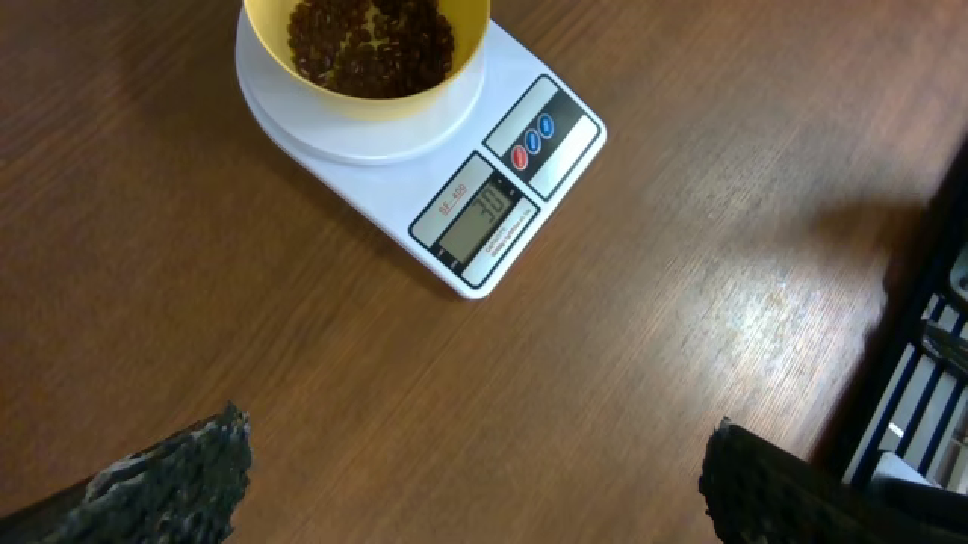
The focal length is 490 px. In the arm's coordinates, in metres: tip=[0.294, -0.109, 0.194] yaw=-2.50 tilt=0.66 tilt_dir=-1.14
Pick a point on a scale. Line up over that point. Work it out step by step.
Scale: pixel (459, 174)
Going straight down, the gripper lands at: (427, 390)
Gap right in the image ≈ 0.014 m
Gap up in the image ≈ 0.129 m
Image right, in the arm's axes = (cos(yaw), sin(yaw)) = (cos(-2.50), sin(-2.50)) = (-0.801, -0.598)
Image up, in the arm's axes = (-sin(yaw), cos(yaw)) = (0.598, -0.801)
Move = gap right * image right + gap up * image up = 0.014 * (-0.801, -0.598) + 0.129 * (0.598, -0.801) = (0.066, -0.112) m
Goal = tip + move = (0.294, -0.109) + (0.066, -0.112) = (0.360, -0.221) m
Distance to move = sqrt(0.066^2 + (-0.112)^2) = 0.130 m
Lined up before the move (within 0.02 m)? 0.130 >= 0.02, so no
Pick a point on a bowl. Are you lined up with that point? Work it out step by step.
Bowl: pixel (390, 108)
Going straight down, the gripper lands at: (427, 390)
Gap right in the image ≈ -0.026 m
Gap up in the image ≈ 0.141 m
Image right, in the arm's axes = (cos(yaw), sin(yaw)) = (cos(-2.50), sin(-2.50)) = (-0.801, -0.598)
Image up, in the arm's axes = (-sin(yaw), cos(yaw)) = (0.598, -0.801)
Move = gap right * image right + gap up * image up = -0.026 * (-0.801, -0.598) + 0.141 * (0.598, -0.801) = (0.105, -0.097) m
Goal = tip + move = (0.294, -0.109) + (0.105, -0.097) = (0.399, -0.206) m
Distance to move = sqrt(0.105^2 + (-0.097)^2) = 0.143 m
Lined up (within 0.02 m)? 0.143 >= 0.02, so no
